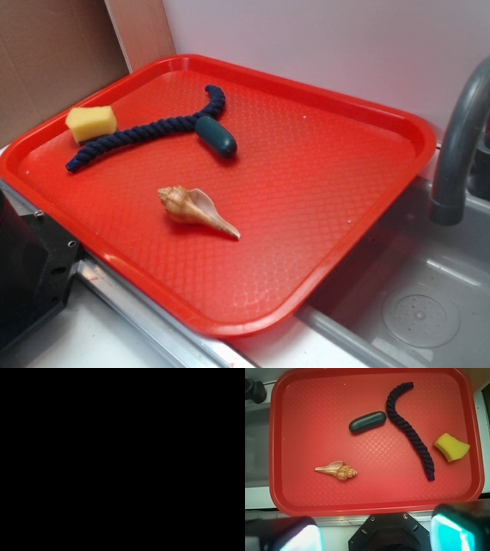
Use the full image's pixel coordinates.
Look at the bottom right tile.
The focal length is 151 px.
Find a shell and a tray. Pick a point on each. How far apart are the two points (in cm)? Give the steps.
Shell: pixel (339, 471), depth ≈ 28.5 cm
Tray: pixel (308, 416), depth ≈ 30.2 cm
Gap in the image plane ≈ 13.3 cm
Depth gap = 30.2 − 28.5 = 1.7 cm
Distance = √(gap in the image plane² + depth gap²) = √(13.3² + 1.7²) = 13.4 cm
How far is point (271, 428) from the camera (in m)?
0.285
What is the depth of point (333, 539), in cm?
29.3
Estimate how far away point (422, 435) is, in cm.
30.6
